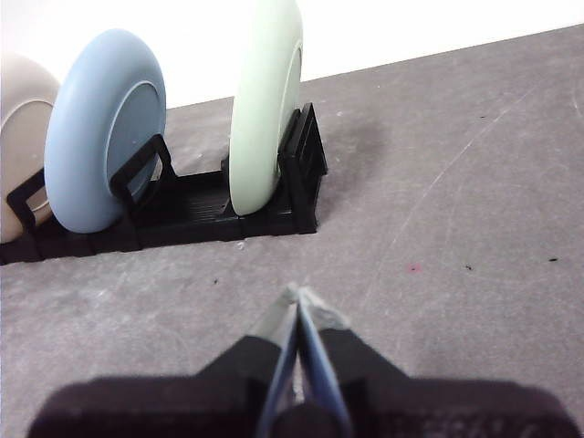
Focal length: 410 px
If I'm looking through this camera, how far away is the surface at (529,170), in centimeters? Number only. 36.4
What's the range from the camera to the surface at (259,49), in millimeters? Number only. 276
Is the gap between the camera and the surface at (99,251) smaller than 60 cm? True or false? true
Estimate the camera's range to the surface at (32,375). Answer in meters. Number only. 0.300
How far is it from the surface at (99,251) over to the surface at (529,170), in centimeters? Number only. 41.8
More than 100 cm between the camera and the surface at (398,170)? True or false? false
